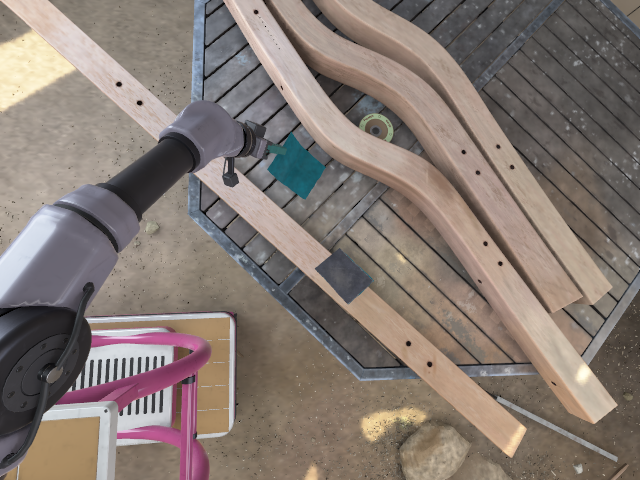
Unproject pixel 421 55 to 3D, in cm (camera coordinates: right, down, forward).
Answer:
(27.8, -50.6, 82.4)

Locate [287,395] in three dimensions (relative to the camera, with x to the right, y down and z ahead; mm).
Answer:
(-157, 753, 1456)

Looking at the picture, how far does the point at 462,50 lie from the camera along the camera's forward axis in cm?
93.2

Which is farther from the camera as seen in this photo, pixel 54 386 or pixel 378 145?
pixel 378 145

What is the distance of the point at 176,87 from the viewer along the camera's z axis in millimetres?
1583

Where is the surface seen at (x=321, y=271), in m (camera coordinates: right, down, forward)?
(0.004, 0.080, 0.760)

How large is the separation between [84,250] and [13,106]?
6.061ft

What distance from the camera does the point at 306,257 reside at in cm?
76.2

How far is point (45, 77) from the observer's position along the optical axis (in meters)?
1.506

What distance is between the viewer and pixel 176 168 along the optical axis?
1.389ft

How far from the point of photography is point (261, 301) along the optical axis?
1499mm

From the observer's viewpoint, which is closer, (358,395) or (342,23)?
(342,23)

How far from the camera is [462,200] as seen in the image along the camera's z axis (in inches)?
30.85

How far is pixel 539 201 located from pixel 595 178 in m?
0.300

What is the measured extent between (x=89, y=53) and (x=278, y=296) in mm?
778

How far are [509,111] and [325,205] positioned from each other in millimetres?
652

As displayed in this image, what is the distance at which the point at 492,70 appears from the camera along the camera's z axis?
936 mm

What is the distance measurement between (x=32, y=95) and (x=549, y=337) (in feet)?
7.688

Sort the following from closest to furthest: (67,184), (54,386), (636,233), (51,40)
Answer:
(54,386) < (51,40) < (636,233) < (67,184)

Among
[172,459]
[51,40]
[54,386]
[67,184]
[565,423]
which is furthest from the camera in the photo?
[565,423]

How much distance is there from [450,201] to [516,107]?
43.7cm

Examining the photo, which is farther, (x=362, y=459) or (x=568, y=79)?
(x=362, y=459)

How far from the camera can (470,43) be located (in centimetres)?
93.8
